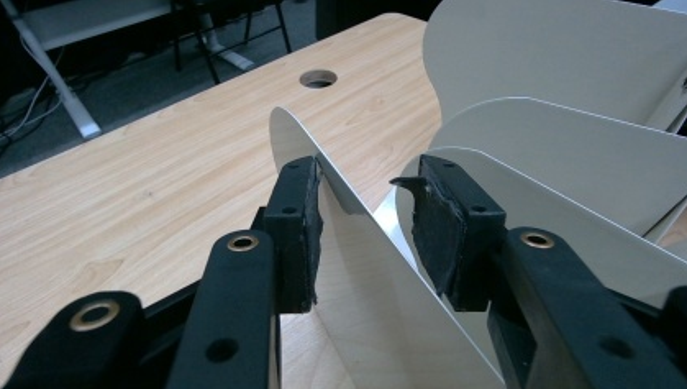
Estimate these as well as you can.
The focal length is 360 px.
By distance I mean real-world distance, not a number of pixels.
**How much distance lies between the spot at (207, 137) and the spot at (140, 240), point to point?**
The distance from the spot at (207, 137) to the spot at (140, 240) is 14 cm.

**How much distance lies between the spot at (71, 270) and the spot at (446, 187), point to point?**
The distance from the spot at (71, 270) to the spot at (446, 187) is 30 cm.

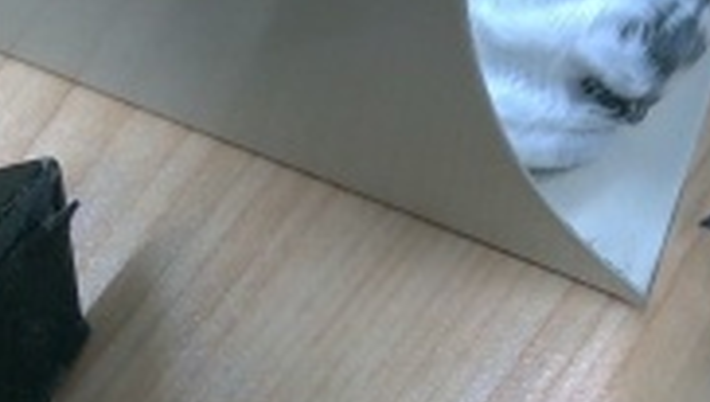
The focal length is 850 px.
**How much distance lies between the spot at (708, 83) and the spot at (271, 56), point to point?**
The distance from the spot at (708, 83) to the spot at (271, 56) is 6 cm.

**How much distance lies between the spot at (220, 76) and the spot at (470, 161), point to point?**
The distance from the spot at (220, 76) to the spot at (470, 161) is 3 cm.

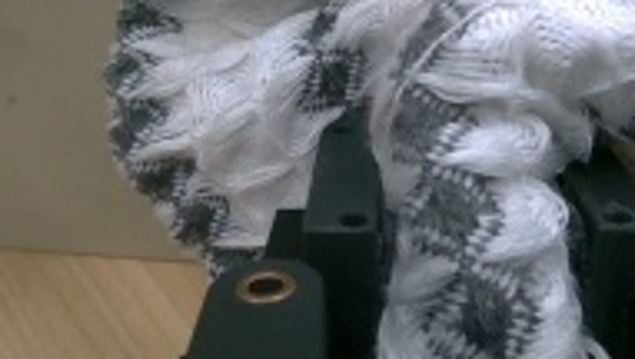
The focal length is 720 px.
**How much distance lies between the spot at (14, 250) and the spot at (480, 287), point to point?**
The distance from the spot at (14, 250) to the spot at (480, 287) is 15 cm.

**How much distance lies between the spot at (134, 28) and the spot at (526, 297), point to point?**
The distance from the spot at (134, 28) to the spot at (526, 297) is 7 cm.

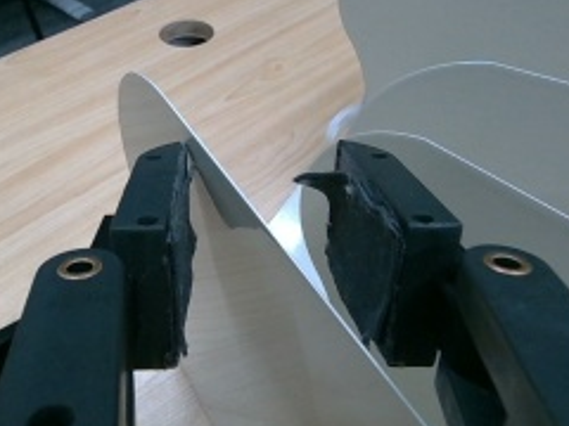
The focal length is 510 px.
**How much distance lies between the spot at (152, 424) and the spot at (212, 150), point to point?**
The distance from the spot at (152, 424) to the spot at (212, 150) is 18 cm.

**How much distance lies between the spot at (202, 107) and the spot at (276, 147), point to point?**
The distance from the spot at (202, 107) to the spot at (276, 147) is 7 cm.

